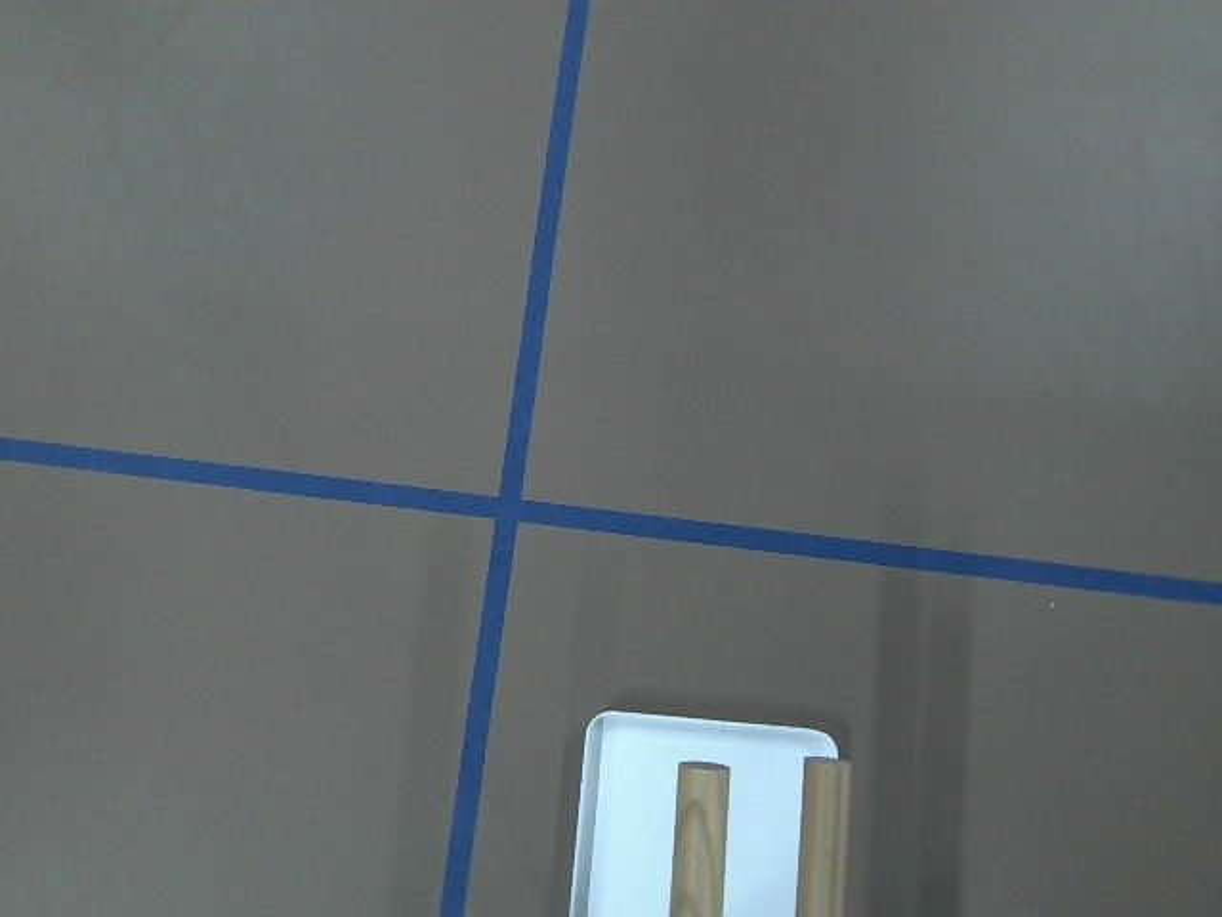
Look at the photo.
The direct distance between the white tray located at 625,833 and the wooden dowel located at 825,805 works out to 0.13 metres.
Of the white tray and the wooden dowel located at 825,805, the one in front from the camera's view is the wooden dowel.
